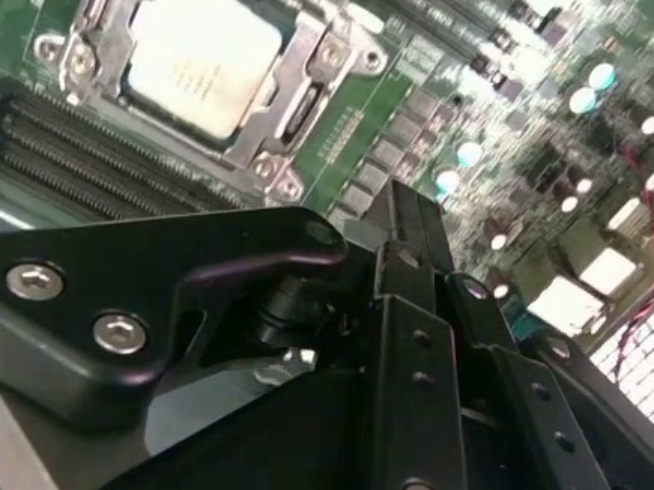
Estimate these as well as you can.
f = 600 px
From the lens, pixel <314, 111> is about 20.7 centimetres away.
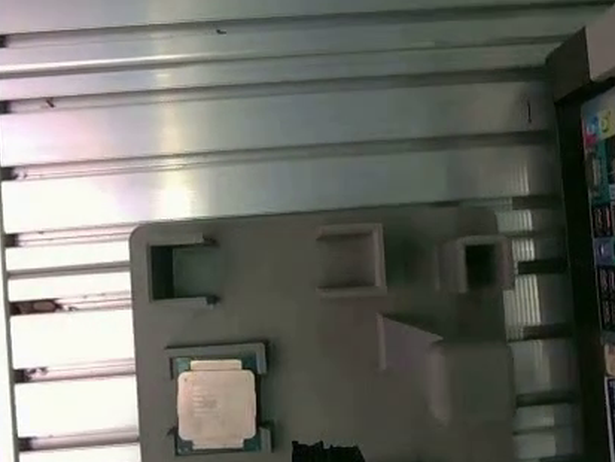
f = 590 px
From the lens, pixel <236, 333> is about 34.0 centimetres away.
